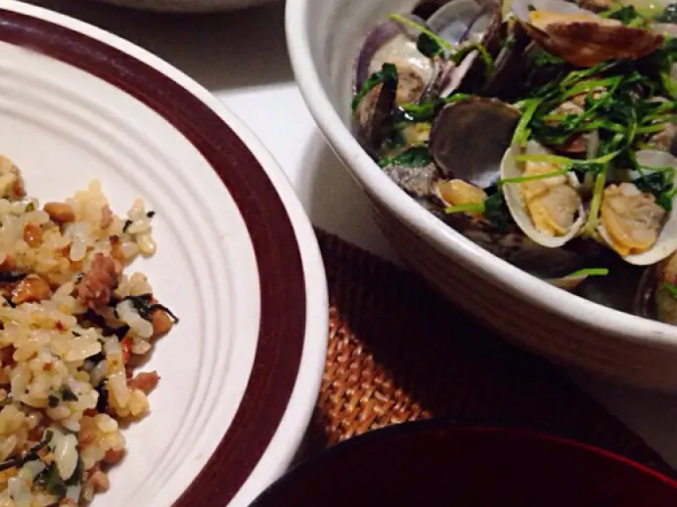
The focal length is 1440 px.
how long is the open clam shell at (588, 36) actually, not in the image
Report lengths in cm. 3.9 centimeters
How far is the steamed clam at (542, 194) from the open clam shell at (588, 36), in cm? 5.0 centimeters
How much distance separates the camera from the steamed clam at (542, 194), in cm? 39.4 centimeters
